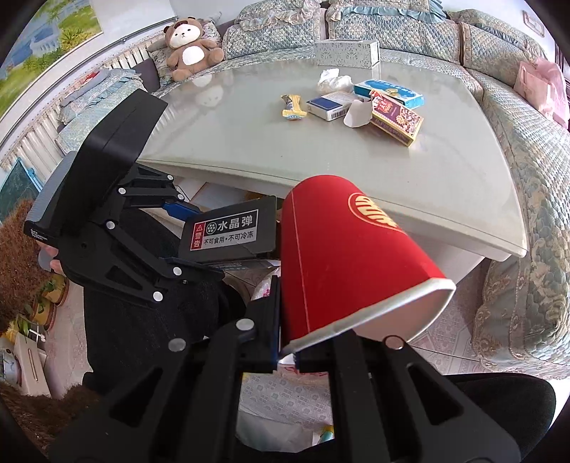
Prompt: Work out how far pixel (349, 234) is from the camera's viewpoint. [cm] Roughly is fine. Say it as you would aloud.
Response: eight centimetres

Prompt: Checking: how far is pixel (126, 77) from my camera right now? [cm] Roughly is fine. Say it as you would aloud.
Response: one hundred seventeen centimetres

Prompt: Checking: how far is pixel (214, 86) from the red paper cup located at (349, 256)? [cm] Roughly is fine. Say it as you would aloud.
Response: eighty-three centimetres

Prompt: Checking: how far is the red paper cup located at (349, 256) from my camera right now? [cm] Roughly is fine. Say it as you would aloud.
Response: eight centimetres

